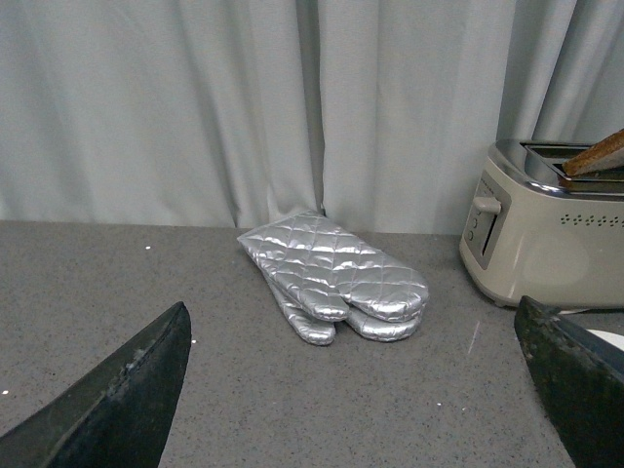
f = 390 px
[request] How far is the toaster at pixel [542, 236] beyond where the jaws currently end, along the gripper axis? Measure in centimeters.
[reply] ~31.4 cm
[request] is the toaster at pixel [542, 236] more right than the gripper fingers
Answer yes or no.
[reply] yes
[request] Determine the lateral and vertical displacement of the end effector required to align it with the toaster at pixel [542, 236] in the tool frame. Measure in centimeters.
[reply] right by 26.0 cm, down by 15.6 cm
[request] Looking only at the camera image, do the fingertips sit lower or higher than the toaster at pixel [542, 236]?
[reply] lower
